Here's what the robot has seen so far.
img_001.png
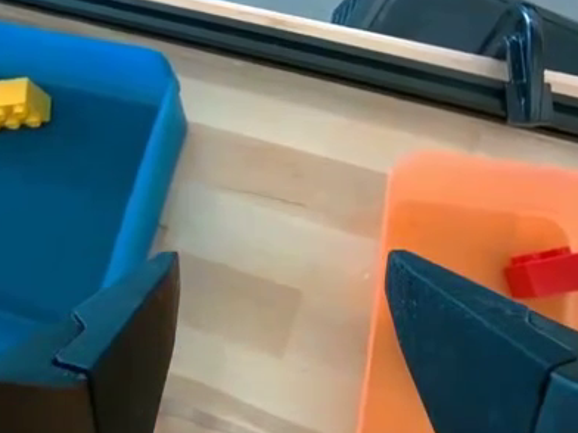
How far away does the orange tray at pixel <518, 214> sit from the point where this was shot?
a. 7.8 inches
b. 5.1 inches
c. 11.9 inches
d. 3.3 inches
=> c
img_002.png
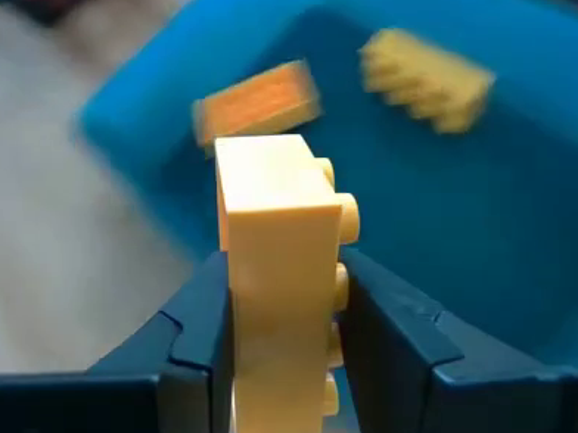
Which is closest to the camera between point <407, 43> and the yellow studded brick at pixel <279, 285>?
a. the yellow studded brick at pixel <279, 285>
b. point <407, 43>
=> a
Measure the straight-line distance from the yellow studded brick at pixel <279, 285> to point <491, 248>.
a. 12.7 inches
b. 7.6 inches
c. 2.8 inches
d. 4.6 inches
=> b
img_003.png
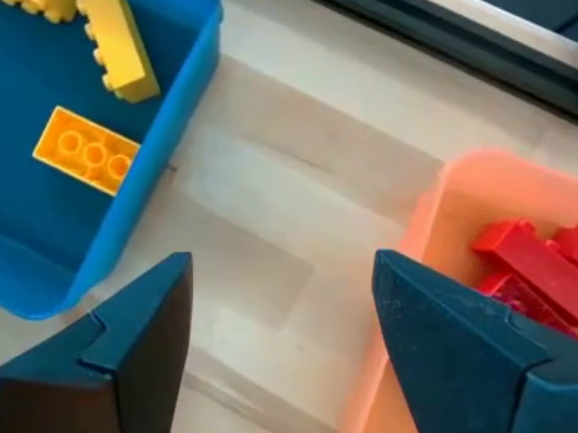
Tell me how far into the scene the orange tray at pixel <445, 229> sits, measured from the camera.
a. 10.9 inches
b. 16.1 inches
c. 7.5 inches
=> a
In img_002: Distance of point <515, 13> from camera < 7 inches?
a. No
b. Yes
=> a
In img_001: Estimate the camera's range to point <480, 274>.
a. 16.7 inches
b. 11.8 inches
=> b
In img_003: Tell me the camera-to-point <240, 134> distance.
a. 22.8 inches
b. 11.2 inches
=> b
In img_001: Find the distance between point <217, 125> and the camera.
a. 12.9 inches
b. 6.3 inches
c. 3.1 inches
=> a
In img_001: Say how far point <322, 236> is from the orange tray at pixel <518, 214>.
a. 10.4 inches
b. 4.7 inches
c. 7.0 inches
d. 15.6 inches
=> b
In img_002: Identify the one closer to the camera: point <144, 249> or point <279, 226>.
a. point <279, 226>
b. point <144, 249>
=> a
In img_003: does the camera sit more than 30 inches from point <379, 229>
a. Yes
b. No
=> b
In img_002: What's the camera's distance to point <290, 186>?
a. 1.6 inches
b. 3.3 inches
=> b
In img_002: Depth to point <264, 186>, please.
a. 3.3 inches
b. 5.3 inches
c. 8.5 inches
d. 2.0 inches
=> a
